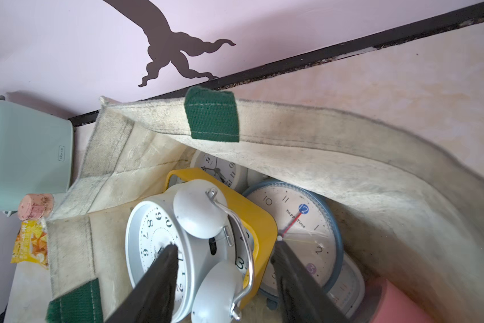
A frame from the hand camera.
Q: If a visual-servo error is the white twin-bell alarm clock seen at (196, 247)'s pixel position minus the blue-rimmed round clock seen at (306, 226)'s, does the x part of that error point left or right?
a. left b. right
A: a
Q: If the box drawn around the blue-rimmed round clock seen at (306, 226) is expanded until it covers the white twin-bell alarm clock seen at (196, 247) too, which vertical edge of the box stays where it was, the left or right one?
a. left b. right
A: b
